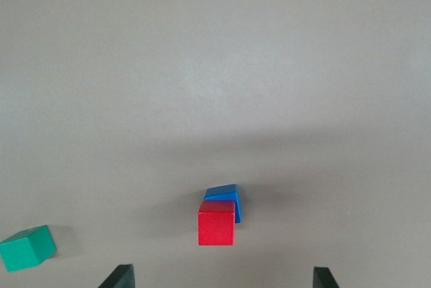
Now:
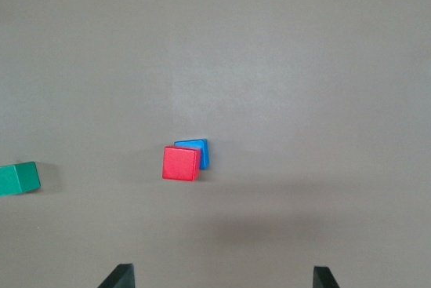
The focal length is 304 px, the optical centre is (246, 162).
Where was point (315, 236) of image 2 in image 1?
[359, 274]
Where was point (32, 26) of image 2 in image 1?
[26, 75]
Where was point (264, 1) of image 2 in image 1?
[290, 25]
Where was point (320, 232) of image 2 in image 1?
[364, 269]
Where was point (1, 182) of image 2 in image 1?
[14, 257]
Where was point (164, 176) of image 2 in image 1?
[200, 243]
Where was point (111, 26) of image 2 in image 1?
[117, 68]
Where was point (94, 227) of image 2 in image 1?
hidden
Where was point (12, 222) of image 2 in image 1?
out of view
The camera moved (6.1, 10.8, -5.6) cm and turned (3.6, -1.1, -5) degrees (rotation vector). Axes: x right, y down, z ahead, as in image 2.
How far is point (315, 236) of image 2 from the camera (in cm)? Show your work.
Same point in image 1: (359, 274)
Lens distortion: small
With the camera's turn undone = (359, 274) rotated by (-3.6, 1.1, 5) degrees = (357, 307)
Shift in y = 307 − 236 = 71 px
Pixels from centre = 307 − 162 = 145 px
Depth = (focal length × move down − pixels from centre × move ahead) / shift = (304 × 10.8 − 145 × (-5.6)) / 71 = (3283.2 − (-812)) / 71 = 4095.2 / 71 = 57.7 cm
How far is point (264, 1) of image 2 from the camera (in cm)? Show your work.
Same point in image 1: (290, 25)
Lens distortion: small
With the camera's turn undone = (290, 25) rotated by (-3.6, 1.1, 5) degrees = (305, 51)
Shift in y = 51 − 1 = 50 px
Pixels from centre = 51 − 162 = -111 px
Depth = (focal length × move down − pixels from centre × move ahead) / shift = (304 × 10.8 − (-111) × (-5.6)) / 50 = (3283.2 − 621.6) / 50 = 2661.6 / 50 = 53.2 cm
